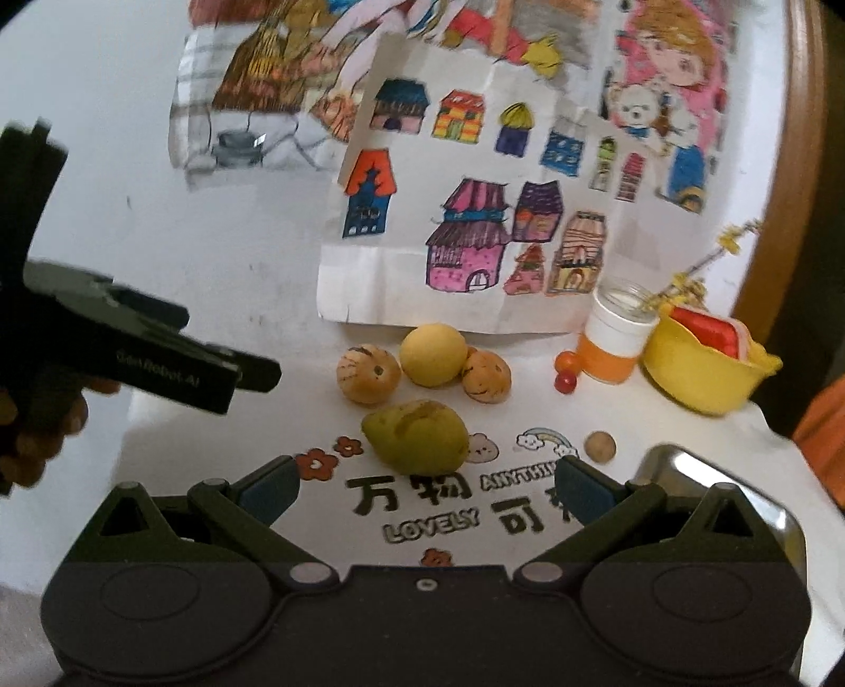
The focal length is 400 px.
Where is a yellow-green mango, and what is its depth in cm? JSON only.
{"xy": [416, 437], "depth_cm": 24.9}
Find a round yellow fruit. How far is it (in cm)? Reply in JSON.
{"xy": [433, 354], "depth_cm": 34.9}
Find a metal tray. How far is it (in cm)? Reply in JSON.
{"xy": [681, 465], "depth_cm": 32.1}
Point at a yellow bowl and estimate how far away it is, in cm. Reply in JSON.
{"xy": [702, 375], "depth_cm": 38.2}
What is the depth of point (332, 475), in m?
0.26
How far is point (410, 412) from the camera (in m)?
0.26
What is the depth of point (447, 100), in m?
0.28
